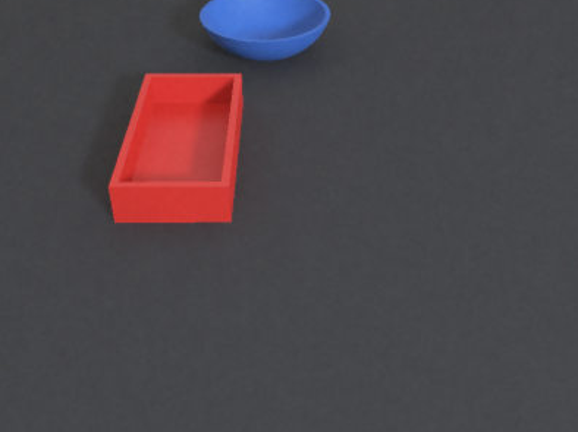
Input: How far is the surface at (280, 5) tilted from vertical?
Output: Approximately 33 deg
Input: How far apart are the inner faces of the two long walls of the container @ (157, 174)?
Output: Approximately 1.8 in
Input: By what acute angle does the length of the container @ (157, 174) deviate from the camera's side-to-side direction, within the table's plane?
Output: Approximately 90 deg
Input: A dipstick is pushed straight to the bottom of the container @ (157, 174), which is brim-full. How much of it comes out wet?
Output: Approximately 0.7 in
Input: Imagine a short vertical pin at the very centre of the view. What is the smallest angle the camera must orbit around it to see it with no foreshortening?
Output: Approximately 39 deg
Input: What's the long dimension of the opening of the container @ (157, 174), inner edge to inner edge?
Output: Approximately 3.9 in
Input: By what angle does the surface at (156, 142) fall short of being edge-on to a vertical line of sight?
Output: Approximately 90 deg
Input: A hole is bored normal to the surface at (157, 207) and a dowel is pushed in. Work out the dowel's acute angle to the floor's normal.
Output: Approximately 90 deg
